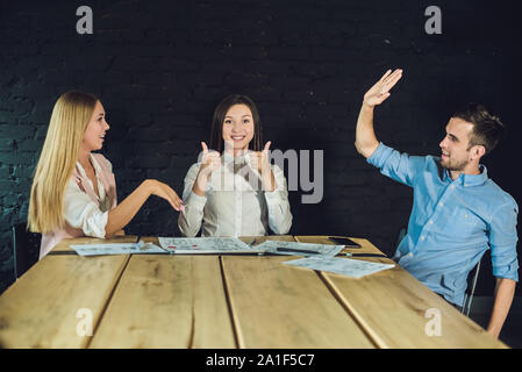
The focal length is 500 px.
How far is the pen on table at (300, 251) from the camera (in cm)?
191.5
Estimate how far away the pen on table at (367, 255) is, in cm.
189.6
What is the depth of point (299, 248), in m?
1.954
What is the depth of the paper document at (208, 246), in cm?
196.5
